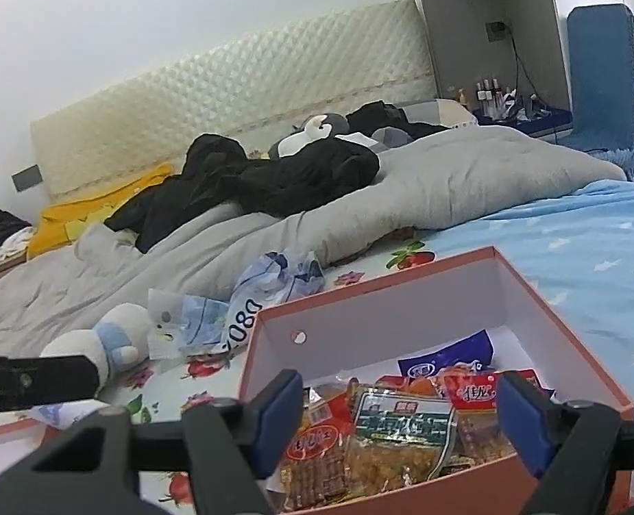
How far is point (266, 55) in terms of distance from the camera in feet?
6.670

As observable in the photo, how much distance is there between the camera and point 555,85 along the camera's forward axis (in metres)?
1.872

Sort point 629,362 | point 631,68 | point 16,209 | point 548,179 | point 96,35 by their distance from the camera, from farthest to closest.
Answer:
point 16,209
point 96,35
point 631,68
point 548,179
point 629,362

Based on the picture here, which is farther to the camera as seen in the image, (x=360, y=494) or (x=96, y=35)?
(x=96, y=35)

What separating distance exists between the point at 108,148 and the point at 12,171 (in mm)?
584

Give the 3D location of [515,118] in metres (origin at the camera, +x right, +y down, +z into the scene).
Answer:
(0.817, -0.593, 1.963)

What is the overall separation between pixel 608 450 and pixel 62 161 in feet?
7.831

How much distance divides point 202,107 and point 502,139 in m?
1.362

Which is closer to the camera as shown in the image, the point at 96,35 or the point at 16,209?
the point at 96,35

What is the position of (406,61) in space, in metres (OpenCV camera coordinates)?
(0.369, -0.858, 2.086)

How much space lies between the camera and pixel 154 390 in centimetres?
73.9

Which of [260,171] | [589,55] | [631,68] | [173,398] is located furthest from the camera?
[589,55]

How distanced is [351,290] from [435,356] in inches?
5.01

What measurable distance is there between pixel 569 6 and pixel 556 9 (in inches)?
2.38

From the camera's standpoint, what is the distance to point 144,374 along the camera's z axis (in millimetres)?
792

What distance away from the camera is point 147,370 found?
798 mm

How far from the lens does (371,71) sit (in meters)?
2.084

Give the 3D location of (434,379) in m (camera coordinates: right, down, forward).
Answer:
(0.124, 0.131, 0.525)

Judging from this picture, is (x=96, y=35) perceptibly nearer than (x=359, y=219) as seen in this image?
No

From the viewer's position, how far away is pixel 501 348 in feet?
1.906

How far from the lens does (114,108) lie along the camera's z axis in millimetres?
2030

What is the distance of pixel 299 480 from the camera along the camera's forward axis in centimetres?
43.5

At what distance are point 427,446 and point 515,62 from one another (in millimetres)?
2162
